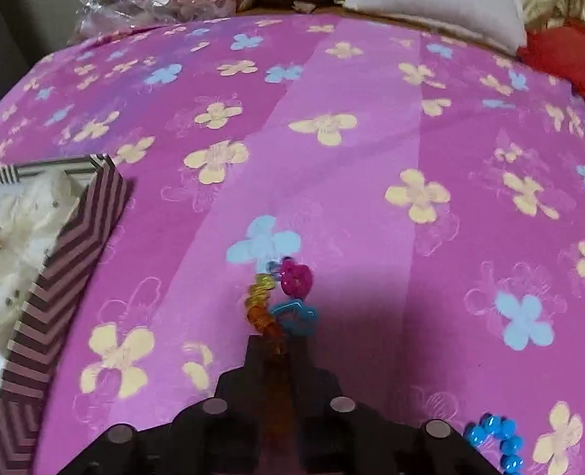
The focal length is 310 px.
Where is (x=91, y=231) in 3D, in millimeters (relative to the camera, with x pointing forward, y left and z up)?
(150, 115, 6)

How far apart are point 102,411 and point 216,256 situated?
10.0cm

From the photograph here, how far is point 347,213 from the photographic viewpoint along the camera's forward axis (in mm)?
167

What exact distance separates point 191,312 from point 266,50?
11.98 inches

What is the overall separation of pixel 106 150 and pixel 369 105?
0.222 m

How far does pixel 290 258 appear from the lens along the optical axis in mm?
153

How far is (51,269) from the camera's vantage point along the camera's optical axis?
119 mm

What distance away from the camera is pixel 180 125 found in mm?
227

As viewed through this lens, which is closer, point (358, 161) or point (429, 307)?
point (429, 307)

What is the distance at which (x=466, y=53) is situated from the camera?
1.042 feet

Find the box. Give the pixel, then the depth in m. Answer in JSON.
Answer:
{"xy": [67, 273], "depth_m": 0.132}

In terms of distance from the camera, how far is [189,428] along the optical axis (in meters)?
0.062

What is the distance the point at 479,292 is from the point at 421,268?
0.116 feet

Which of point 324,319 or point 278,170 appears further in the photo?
point 278,170

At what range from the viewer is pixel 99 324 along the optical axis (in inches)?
5.34

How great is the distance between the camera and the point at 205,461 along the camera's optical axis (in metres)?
0.053

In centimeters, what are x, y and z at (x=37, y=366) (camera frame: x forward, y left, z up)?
(10.7, 13.0, -6.3)

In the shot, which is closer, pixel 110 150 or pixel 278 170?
pixel 278 170

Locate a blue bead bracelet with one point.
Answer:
[499,445]

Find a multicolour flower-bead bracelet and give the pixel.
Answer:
[282,298]
